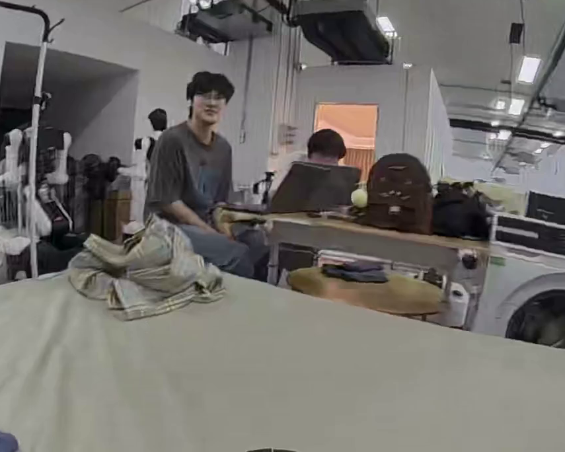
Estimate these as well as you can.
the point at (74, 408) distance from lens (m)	0.35
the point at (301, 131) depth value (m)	6.46
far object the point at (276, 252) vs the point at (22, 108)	point at (22, 108)
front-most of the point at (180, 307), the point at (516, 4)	point at (180, 307)
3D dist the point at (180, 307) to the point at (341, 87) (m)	6.11
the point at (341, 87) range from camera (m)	6.15
